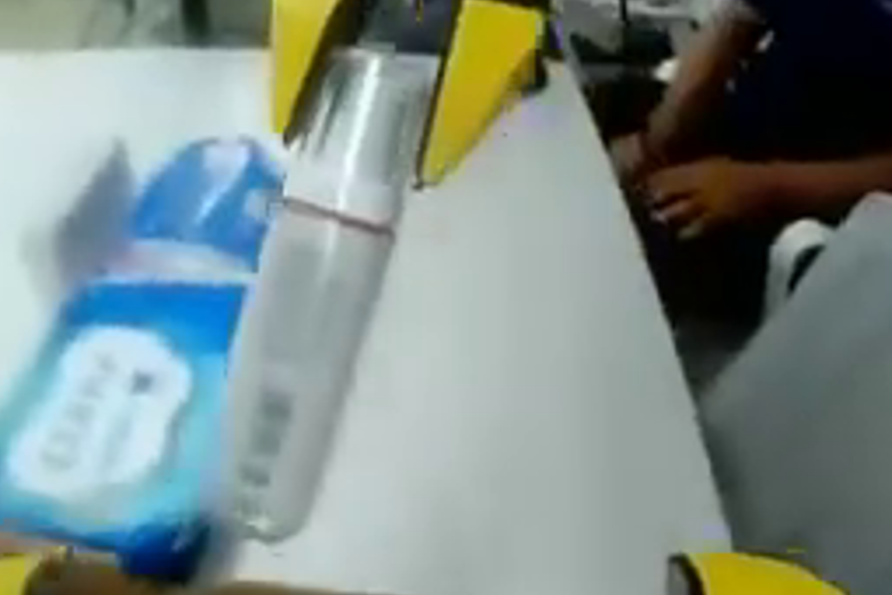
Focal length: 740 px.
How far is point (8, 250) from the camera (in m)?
0.48
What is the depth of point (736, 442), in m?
0.36
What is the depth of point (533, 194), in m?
0.55
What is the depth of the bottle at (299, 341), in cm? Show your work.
Real size ≈ 12.3 cm
Edges: (242, 533), (386, 51)
Apparent size = sqrt((386 - 242)^2 + (533 - 51)^2) = 503 px
Depth = focal length * real size / apparent size = 740 * 12.3 / 503 = 18.1 cm
